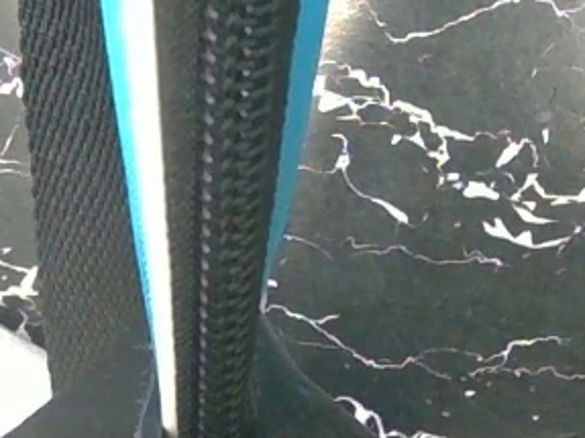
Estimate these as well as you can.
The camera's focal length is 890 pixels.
**At what distance from the camera does the point at <463, 106> appear, in inches? Tell me briefly.**
The point at <463, 106> is at a depth of 15.2 inches.

**what is distance of the point at <298, 300> to the camera
Give it in inches. Answer in a sentence.**
Measured from the camera, the point at <298, 300> is 16.4 inches away.

**How far do you reckon the point at <414, 53> is from the point at <463, 106>, in inches? Answer in a sentence.**
The direct distance between the point at <414, 53> and the point at <463, 106> works out to 1.2 inches.

**Estimate depth: the point at <520, 174>. Give it in inches. Answer in a sentence.**
The camera is separated from the point at <520, 174> by 15.2 inches.

